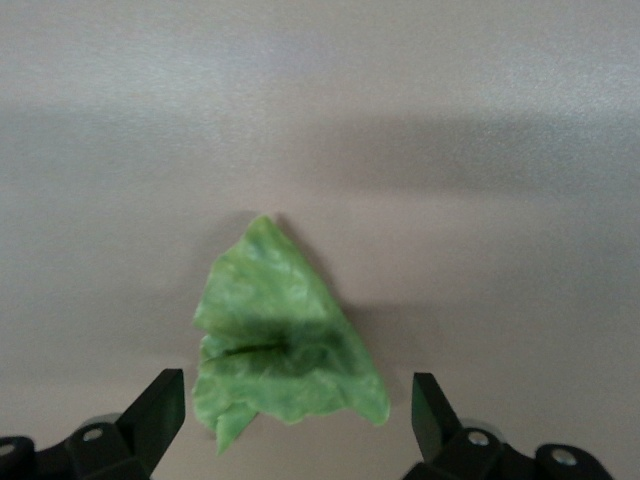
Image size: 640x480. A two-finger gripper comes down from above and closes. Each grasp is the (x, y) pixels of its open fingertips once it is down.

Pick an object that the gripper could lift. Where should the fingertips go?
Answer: [[182, 347], [352, 294]]

